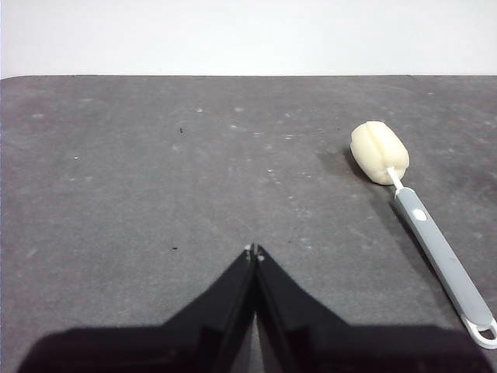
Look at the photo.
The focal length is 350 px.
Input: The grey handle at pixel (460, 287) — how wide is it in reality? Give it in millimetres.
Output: roughly 20mm
